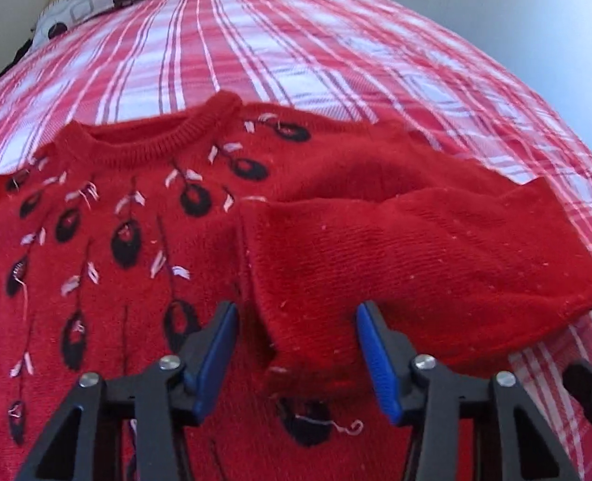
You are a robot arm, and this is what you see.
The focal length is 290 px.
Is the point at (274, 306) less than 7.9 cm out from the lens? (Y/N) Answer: N
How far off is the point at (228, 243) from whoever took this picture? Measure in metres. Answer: ~0.145 m
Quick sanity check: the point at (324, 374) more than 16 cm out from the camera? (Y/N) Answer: N
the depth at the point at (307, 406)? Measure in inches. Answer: ~4.1 in
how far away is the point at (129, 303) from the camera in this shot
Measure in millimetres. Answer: ~124 mm
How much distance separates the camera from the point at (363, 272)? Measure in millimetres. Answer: ~115 mm
